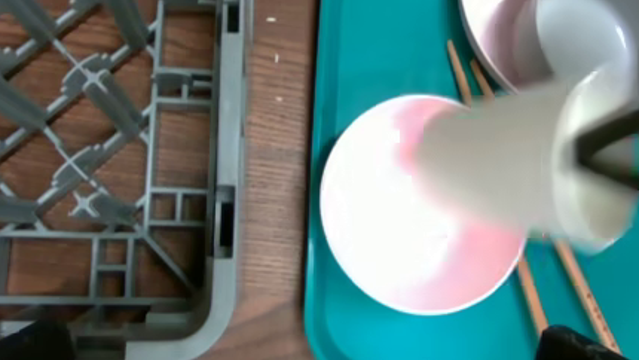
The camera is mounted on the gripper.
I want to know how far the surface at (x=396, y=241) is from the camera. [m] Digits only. 0.284
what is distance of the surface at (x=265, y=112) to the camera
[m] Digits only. 0.306
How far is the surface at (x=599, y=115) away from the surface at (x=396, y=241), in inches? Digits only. 4.9
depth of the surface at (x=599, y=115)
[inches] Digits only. 8.4
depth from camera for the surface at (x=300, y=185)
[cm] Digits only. 30.4
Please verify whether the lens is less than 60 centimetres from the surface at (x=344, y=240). Yes.
